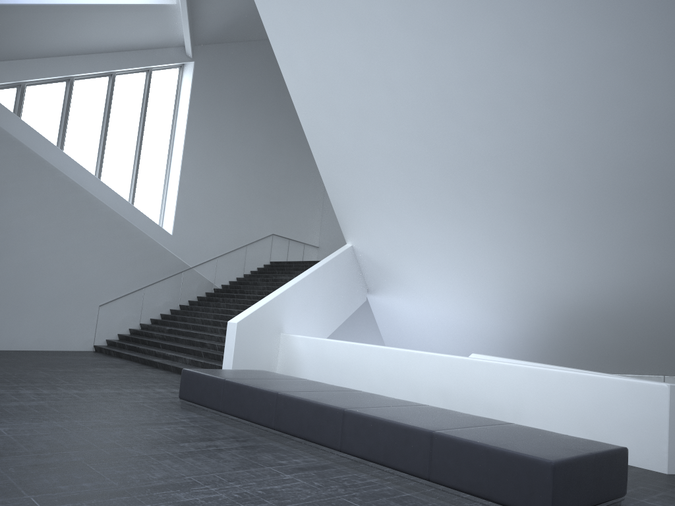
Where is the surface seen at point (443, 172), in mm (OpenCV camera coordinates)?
(2098, -1602, 11594)

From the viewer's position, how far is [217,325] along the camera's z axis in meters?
16.0

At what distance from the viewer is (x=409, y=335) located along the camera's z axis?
61.2 ft

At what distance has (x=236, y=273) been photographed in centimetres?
2143

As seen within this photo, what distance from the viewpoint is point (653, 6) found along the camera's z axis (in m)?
6.72

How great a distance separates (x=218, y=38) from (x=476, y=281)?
1256cm

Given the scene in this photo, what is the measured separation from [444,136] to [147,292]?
1112 centimetres

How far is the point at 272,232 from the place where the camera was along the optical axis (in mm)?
23234

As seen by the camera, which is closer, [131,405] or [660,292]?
[131,405]

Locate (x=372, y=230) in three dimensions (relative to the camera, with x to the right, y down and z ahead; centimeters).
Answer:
(92, -58, 1546)

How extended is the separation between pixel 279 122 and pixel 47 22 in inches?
424

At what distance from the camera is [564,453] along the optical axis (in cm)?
482

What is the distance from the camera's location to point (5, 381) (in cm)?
941

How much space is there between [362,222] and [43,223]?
8.25 m

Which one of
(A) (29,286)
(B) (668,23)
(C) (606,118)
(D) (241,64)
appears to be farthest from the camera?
(D) (241,64)

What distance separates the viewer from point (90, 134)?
55.2ft

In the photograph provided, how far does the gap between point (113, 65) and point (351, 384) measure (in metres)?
11.7

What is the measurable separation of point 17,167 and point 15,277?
8.92 feet

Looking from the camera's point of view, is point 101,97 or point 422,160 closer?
point 422,160

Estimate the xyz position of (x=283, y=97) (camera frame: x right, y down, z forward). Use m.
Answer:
(-2.20, -6.30, 23.64)

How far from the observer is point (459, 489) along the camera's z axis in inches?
197

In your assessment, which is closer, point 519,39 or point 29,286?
point 519,39

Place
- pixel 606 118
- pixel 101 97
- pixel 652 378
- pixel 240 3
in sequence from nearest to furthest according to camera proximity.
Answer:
pixel 606 118 < pixel 652 378 < pixel 101 97 < pixel 240 3
